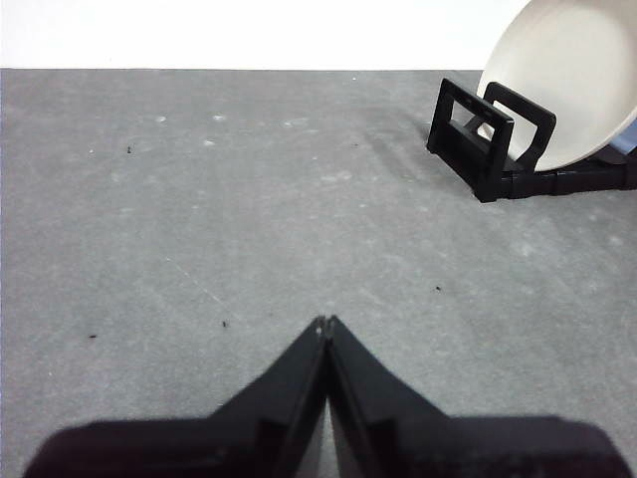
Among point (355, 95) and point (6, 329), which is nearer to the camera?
point (6, 329)

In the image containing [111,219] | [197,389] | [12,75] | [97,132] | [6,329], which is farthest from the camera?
[12,75]

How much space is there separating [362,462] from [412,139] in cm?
49.4

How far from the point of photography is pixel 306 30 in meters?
0.707

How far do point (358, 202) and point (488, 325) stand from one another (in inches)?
6.41

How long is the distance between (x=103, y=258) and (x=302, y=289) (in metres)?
0.141

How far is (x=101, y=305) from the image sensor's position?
28.0 cm

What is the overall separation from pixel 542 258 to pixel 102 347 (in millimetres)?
317

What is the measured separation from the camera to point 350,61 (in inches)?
29.80

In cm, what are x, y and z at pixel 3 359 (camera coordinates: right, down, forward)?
(-17.3, 6.4, 24.3)

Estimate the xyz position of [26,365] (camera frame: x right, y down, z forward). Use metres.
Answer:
(-0.159, 0.067, 0.241)

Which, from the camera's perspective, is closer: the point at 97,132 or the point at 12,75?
the point at 97,132

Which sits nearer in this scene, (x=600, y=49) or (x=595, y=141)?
(x=595, y=141)

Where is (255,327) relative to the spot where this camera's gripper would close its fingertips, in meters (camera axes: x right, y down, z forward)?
(-0.043, 0.026, 0.144)

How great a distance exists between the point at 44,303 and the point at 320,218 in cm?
20.5

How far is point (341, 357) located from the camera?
101mm

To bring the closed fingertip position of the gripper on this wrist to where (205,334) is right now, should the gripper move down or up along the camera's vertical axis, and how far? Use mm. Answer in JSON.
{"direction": "down", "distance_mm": 29}

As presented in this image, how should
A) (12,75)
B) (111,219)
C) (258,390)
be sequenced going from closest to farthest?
(258,390)
(111,219)
(12,75)

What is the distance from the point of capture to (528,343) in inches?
11.16

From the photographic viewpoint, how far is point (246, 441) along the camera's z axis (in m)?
0.053

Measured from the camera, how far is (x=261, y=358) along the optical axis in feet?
0.845

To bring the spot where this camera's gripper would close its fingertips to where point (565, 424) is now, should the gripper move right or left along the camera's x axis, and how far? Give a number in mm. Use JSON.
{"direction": "right", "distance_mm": 30}

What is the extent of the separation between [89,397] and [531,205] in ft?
1.271

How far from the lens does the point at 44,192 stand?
377 mm

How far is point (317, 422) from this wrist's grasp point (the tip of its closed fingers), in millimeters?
32

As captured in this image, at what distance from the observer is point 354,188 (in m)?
0.428

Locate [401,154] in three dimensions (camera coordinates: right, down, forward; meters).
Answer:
(0.083, -0.094, 0.498)
